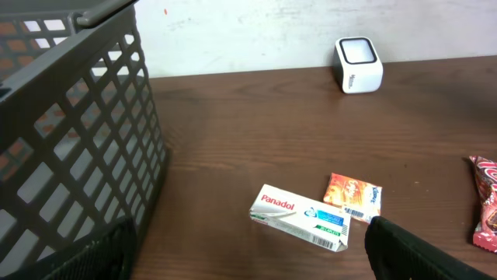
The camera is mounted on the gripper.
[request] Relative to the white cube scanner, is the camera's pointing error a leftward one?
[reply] Yes.
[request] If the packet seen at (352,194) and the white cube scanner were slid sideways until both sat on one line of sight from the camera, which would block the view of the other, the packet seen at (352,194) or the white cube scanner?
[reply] The packet.
